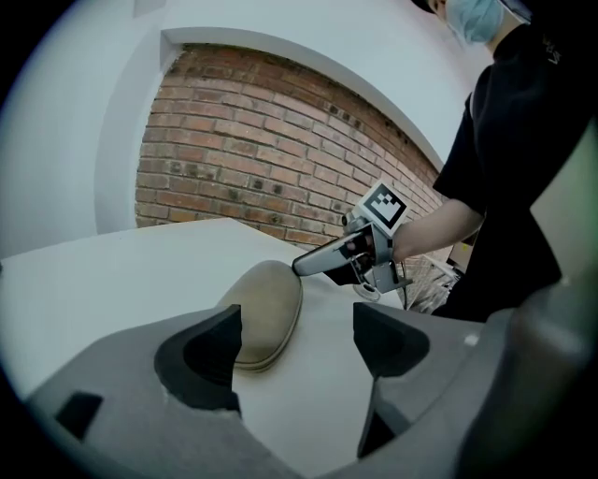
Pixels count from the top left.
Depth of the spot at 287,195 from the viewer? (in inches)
Roughly 22.0 inches
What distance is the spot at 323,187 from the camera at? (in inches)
Roughly 23.4 inches
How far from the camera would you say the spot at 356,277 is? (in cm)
Roughly 23.5 centimetres
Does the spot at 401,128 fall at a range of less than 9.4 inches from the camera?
Nope
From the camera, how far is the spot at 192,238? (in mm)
Roughly 288 millimetres
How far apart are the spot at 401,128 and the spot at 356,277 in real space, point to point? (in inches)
Roughly 33.6 inches
